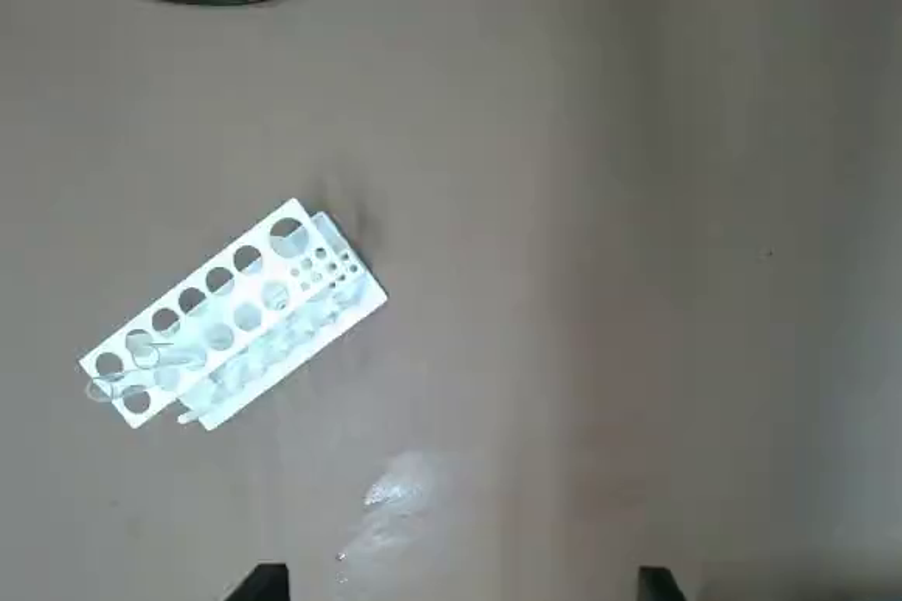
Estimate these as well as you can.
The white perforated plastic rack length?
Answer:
approximately 23.7 cm
